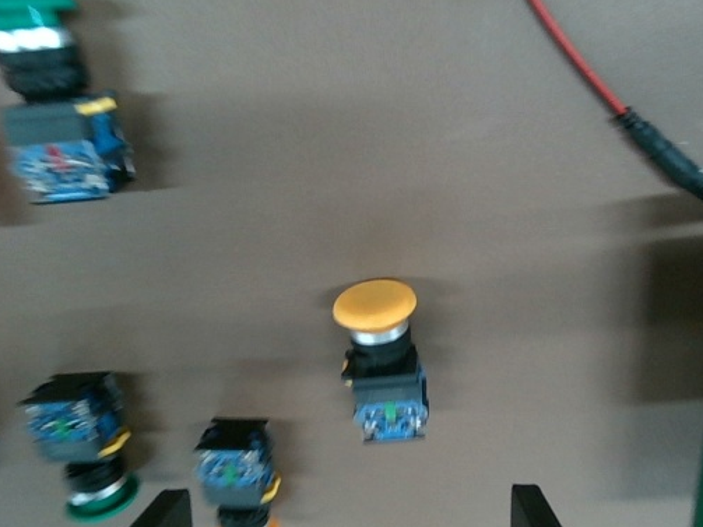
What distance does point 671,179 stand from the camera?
9.28 inches

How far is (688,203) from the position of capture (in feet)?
0.782

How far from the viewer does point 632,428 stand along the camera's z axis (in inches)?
11.25

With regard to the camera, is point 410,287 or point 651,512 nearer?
point 410,287

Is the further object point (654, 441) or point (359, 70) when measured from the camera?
point (654, 441)

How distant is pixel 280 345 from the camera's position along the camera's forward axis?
0.288 metres

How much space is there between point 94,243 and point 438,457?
8.54 inches

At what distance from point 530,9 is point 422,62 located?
4.7 cm

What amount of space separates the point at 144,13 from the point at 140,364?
0.174m

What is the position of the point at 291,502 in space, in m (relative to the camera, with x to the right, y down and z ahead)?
(-0.037, 0.148, 0.329)

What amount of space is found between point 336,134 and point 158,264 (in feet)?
0.365

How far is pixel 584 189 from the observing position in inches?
9.51

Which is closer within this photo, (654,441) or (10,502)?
(654,441)

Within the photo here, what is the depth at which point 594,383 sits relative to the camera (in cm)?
27.8

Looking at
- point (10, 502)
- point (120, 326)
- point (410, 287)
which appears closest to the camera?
point (410, 287)

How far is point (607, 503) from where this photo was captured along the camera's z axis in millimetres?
308

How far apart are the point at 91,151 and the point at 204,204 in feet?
0.172

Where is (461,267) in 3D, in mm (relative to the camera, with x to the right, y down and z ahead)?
(54, 2, 262)

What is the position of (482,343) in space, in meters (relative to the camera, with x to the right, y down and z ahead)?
(0.068, 0.042, 0.276)

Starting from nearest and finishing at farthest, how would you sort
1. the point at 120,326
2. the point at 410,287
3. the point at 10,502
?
the point at 410,287 → the point at 120,326 → the point at 10,502

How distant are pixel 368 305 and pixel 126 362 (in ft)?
0.476

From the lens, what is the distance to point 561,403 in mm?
285

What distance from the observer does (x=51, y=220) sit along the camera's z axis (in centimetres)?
27.3
